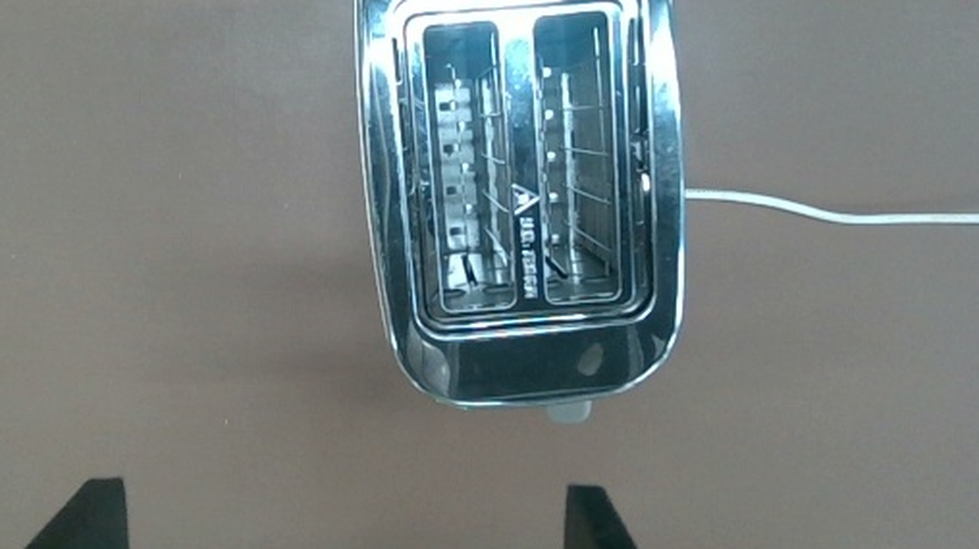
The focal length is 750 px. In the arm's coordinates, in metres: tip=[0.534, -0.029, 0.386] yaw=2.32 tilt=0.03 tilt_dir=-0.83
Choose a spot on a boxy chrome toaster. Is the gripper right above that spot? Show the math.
Boxy chrome toaster: pixel (519, 93)
Where the gripper would land: (387, 299)
Error right in the image ≈ 0.065 m
Error up in the image ≈ 0.102 m
Image right, in the arm's axes = (cos(yaw), sin(yaw)) = (cos(2.32), sin(2.32)) = (-0.681, 0.732)
Image up, in the arm's axes = (-sin(yaw), cos(yaw)) = (-0.732, -0.681)
Move = error right × image right + error up × image up = 0.065 × (-0.681, 0.732) + 0.102 × (-0.732, -0.681) = (-0.119, -0.022) m
New position = tip + move = (0.534, -0.029) + (-0.119, -0.022) = (0.415, -0.051) m
Distance to move = √((-0.119)² + (-0.022)²) = 0.121 m
Lined up (within 0.02 m)? 0.121 ≥ 0.02, so no
